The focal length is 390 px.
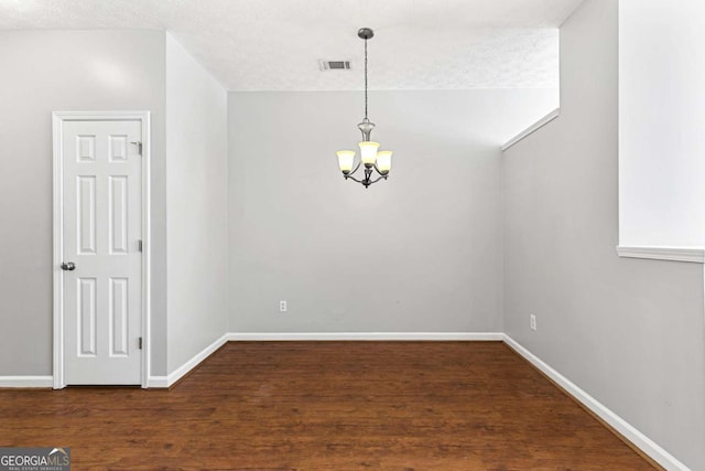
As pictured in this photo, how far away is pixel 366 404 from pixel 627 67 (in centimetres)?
282

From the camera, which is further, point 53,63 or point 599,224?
point 53,63

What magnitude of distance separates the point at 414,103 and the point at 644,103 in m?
2.54

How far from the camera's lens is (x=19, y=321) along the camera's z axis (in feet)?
10.6

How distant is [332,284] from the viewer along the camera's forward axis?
15.3 ft

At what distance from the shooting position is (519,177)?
4.09 meters

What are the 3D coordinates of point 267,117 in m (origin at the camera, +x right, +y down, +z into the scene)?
(-1.01, -1.39, 4.66)

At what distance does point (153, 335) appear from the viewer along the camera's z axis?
3225 millimetres

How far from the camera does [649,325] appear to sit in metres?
2.18

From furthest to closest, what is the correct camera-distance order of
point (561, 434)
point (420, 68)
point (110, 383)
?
1. point (420, 68)
2. point (110, 383)
3. point (561, 434)

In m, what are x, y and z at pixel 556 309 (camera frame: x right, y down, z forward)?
(1.69, 0.61, 3.27)

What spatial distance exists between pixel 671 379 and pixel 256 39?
3730 millimetres

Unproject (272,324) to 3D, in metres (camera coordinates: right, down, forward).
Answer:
(-0.94, 1.05, 4.67)

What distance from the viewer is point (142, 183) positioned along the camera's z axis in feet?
10.5

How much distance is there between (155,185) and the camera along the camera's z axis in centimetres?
322

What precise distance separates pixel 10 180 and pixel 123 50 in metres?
1.42

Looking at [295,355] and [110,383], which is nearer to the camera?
[110,383]

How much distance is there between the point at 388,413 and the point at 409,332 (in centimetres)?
194

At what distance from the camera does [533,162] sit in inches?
147

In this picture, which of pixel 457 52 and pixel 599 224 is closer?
pixel 599 224

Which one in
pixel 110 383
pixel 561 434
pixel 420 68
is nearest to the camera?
pixel 561 434

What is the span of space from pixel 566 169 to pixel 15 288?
455 centimetres

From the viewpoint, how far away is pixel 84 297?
322cm
